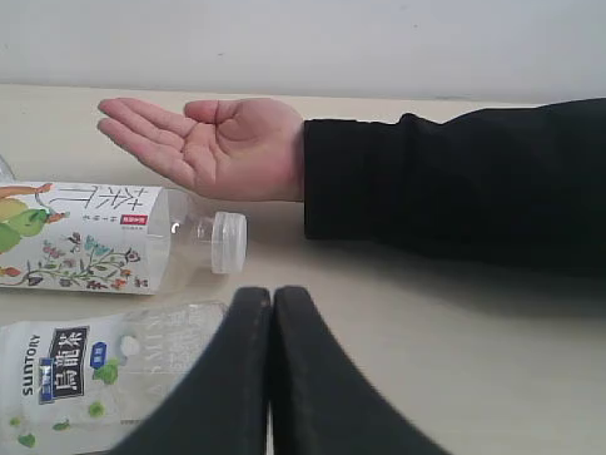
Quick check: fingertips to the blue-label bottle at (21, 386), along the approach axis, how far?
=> 12.4 centimeters.
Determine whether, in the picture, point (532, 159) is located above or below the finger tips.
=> Above.
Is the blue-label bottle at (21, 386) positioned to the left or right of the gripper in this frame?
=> Left.
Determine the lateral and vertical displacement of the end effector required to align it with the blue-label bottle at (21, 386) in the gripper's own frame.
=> Left: 10.8 centimeters / down: 11.9 centimeters.
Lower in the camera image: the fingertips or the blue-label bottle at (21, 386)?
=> The blue-label bottle at (21, 386).
